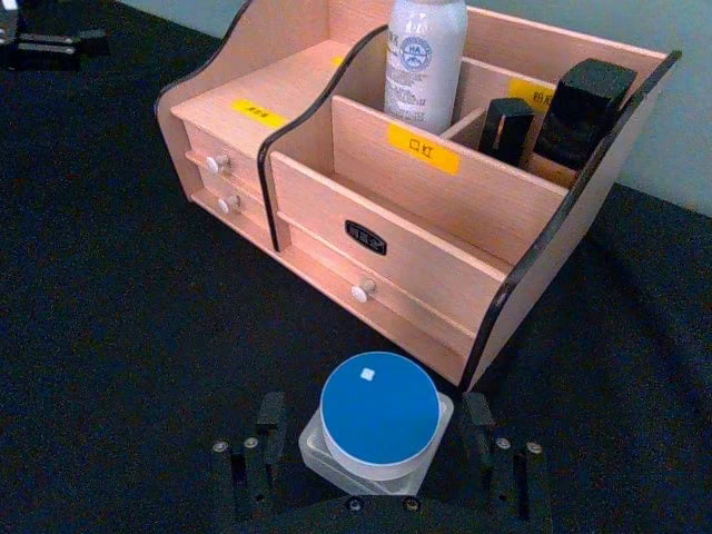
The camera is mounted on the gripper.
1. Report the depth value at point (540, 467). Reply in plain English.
I'd estimate 5.0 inches.
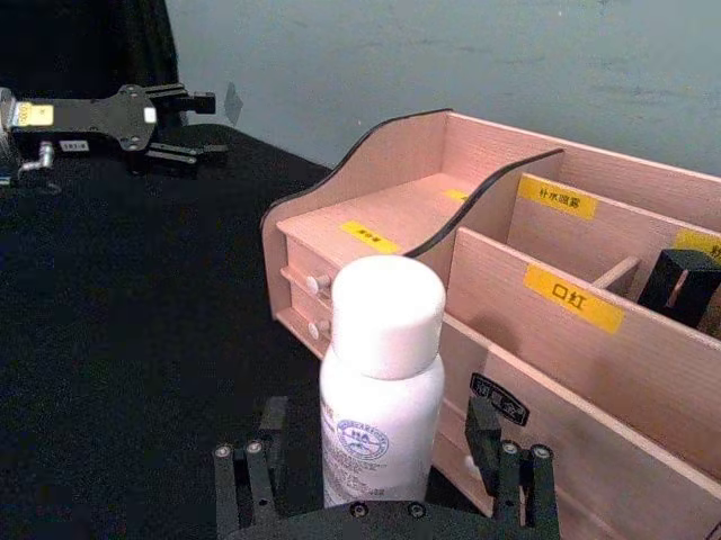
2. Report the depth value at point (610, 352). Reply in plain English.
I'd estimate 8.3 inches.
